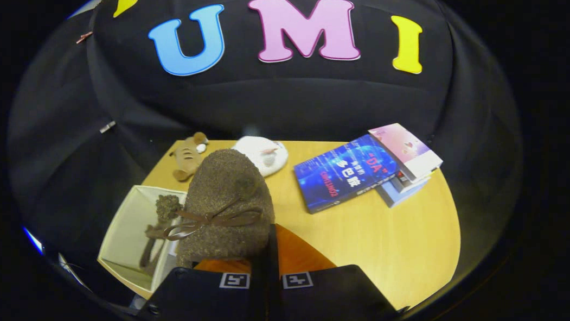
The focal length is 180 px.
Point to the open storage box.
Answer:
(124,234)

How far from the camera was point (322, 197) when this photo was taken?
0.420 metres

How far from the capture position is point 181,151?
0.598m

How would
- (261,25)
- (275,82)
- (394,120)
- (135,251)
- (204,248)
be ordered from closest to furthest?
(204,248) < (135,251) < (261,25) < (275,82) < (394,120)

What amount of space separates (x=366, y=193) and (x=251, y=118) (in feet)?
1.754

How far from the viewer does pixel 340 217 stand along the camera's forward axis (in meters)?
0.417

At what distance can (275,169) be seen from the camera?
52.5 centimetres

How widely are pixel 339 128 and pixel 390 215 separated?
17.66 inches

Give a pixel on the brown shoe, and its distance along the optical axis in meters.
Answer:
(227, 207), 0.124 meters

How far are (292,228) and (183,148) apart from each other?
0.529 metres

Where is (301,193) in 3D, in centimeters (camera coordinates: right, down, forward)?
(4.8, 10.5, 49.4)

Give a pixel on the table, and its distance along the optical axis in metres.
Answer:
(392, 245), 0.327 metres

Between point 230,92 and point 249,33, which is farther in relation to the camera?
point 230,92

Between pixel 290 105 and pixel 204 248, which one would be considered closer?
pixel 204 248

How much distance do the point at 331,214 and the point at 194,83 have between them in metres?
0.712

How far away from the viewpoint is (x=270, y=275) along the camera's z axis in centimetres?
7.5

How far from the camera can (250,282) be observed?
0.210 ft

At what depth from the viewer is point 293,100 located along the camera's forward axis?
630 mm

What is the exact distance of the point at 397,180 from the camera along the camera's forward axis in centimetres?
40.9

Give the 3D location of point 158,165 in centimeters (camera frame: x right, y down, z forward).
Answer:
(-55.4, 3.3, 64.4)
